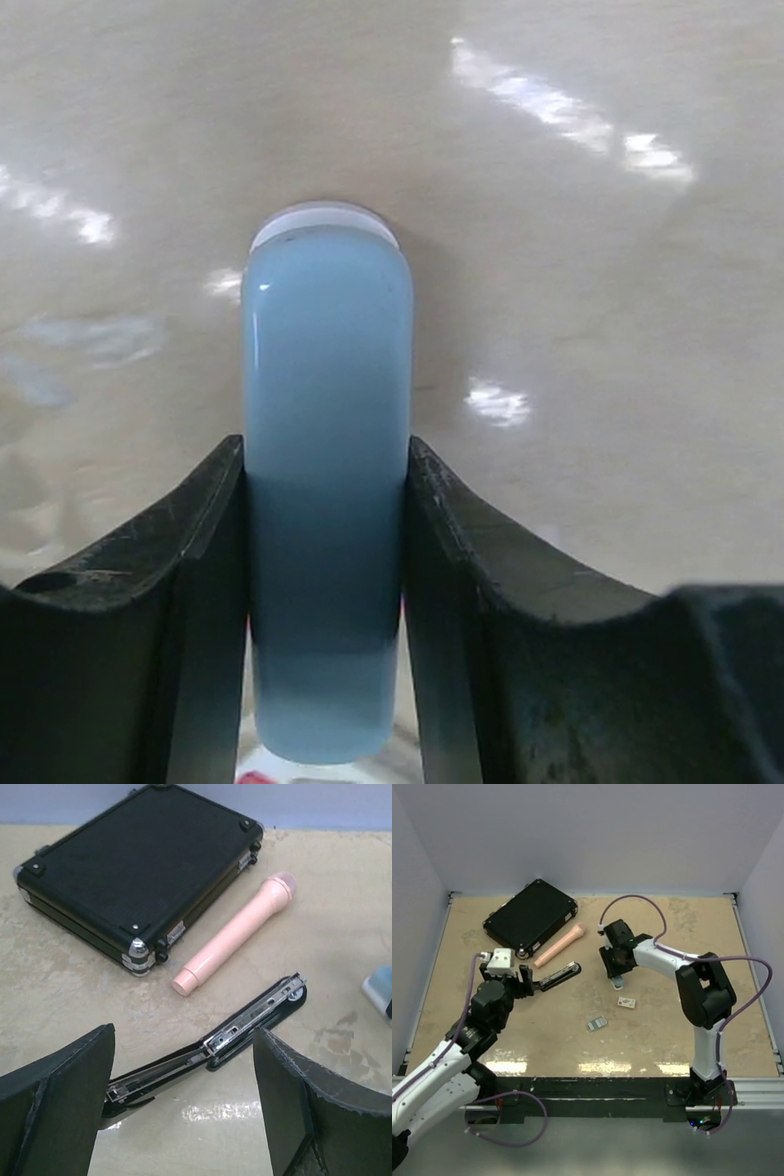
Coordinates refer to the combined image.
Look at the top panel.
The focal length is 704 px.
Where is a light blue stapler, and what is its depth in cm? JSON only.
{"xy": [323, 339], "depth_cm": 11.2}
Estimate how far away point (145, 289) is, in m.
0.150
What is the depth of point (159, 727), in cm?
6.8
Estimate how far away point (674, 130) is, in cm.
13.3
